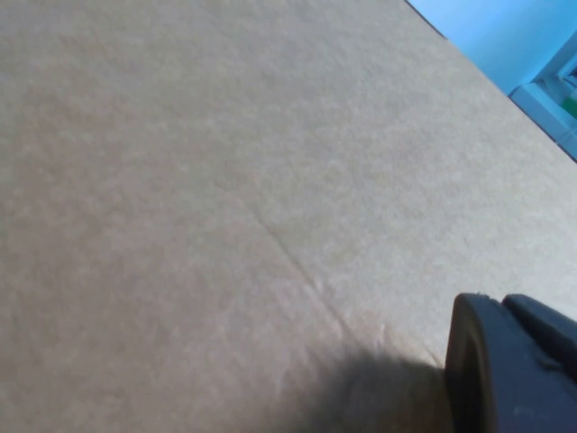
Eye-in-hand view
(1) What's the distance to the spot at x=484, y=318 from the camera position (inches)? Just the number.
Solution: 4.1
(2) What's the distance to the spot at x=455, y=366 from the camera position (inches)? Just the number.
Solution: 4.4
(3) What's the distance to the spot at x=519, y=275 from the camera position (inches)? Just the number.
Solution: 6.6
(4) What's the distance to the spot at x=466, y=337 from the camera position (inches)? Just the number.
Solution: 4.1
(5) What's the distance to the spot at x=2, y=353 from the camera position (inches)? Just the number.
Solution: 3.7
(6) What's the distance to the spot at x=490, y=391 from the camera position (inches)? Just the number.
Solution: 3.2
